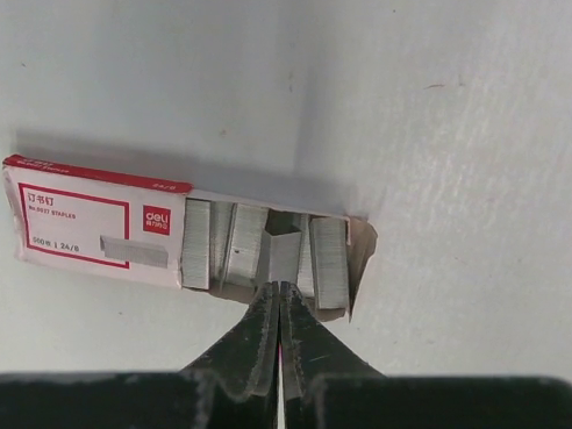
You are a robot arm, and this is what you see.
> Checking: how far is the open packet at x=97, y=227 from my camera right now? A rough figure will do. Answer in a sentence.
In this image, the depth of the open packet at x=97, y=227 is roughly 7 inches.
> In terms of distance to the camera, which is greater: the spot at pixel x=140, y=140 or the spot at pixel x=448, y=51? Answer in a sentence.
Between the spot at pixel x=140, y=140 and the spot at pixel x=448, y=51, the one lying at greater depth is the spot at pixel x=140, y=140.
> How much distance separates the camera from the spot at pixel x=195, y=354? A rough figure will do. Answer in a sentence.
The camera sees the spot at pixel x=195, y=354 at a depth of 8 inches.
